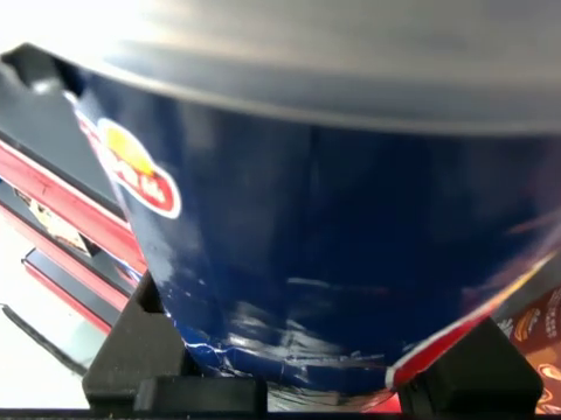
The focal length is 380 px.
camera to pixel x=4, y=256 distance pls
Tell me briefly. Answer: About 47.6 inches from the camera.
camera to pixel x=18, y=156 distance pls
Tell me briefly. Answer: About 13.6 inches from the camera.
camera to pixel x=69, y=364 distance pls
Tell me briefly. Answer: About 42.3 inches from the camera.
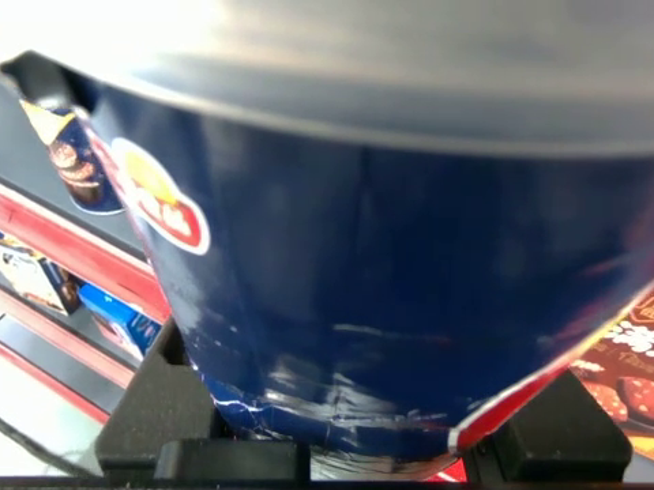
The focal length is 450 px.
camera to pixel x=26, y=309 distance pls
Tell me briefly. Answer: About 28.5 inches from the camera.
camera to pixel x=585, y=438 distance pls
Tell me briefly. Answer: About 2.8 inches from the camera.
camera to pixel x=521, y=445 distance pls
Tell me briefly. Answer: About 2.8 inches from the camera.
